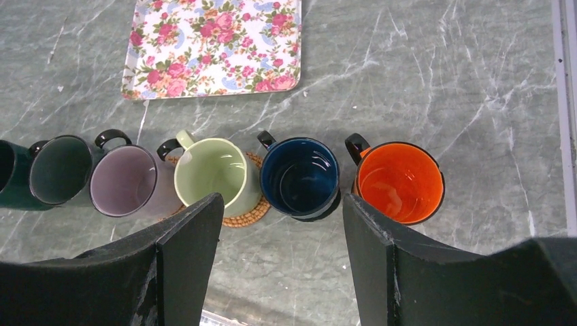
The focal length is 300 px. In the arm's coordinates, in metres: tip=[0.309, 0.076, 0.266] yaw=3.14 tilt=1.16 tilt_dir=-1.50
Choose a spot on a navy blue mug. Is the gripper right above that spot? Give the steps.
Navy blue mug: at (299, 170)
Spot straight below the gripper: (322, 228)
Error right in the picture ≈ -0.028 m
Error up in the picture ≈ 0.078 m
Picture right, in the arm's axes = (cos(yaw), sin(yaw)) = (cos(3.14), sin(3.14)) = (-1.000, 0.002)
Picture up, in the arm's axes = (-sin(yaw), cos(yaw)) = (-0.002, -1.000)
Move = error right × picture right + error up × picture up = -0.028 × (-1.000, 0.002) + 0.078 × (-0.002, -1.000) = (0.028, -0.078) m
Target = tip + move = (0.309, 0.076) + (0.028, -0.078) = (0.337, -0.002) m
Distance to move = √(0.028² + (-0.078)²) = 0.083 m
Lined up (within 0.02 m)? 0.083 ≥ 0.02, so no
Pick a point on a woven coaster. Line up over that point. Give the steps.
Woven coaster: at (241, 221)
Spot straight below the gripper: (322, 228)
Error right in the picture ≈ -0.111 m
Error up in the picture ≈ 0.010 m
Picture right, in the arm's axes = (cos(yaw), sin(yaw)) = (cos(3.14), sin(3.14)) = (-1.000, 0.002)
Picture up, in the arm's axes = (-sin(yaw), cos(yaw)) = (-0.002, -1.000)
Move = error right × picture right + error up × picture up = -0.111 × (-1.000, 0.002) + 0.010 × (-0.002, -1.000) = (0.111, -0.010) m
Target = tip + move = (0.309, 0.076) + (0.111, -0.010) = (0.420, 0.066) m
Distance to move = √(0.111² + (-0.010)²) = 0.111 m
Already lined up (within 0.02 m)? 0.111 ≥ 0.02, so no
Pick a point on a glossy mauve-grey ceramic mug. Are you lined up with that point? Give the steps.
Glossy mauve-grey ceramic mug: at (133, 191)
Spot straight below the gripper: (322, 228)
Error right in the picture ≈ -0.262 m
Error up in the picture ≈ 0.050 m
Picture right, in the arm's axes = (cos(yaw), sin(yaw)) = (cos(3.14), sin(3.14)) = (-1.000, 0.002)
Picture up, in the arm's axes = (-sin(yaw), cos(yaw)) = (-0.002, -1.000)
Move = error right × picture right + error up × picture up = -0.262 × (-1.000, 0.002) + 0.050 × (-0.002, -1.000) = (0.262, -0.051) m
Target = tip + move = (0.309, 0.076) + (0.262, -0.051) = (0.571, 0.025) m
Distance to move = √(0.262² + (-0.051)²) = 0.267 m
Lined up (within 0.02 m)? 0.267 ≥ 0.02, so no
